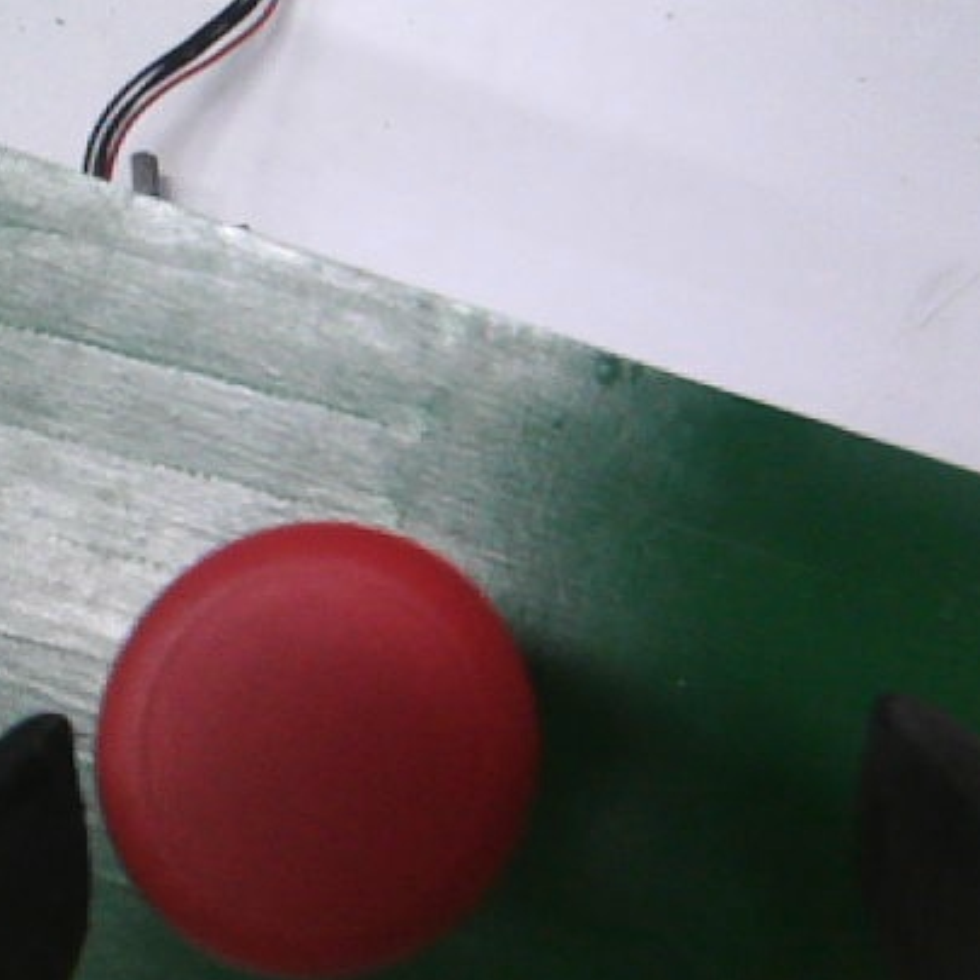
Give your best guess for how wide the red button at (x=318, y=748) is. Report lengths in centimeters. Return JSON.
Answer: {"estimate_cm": 4.1}
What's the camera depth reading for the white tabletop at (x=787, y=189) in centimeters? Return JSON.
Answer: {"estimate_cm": 27.0}
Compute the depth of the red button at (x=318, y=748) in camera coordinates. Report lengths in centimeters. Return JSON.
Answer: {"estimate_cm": 11.0}
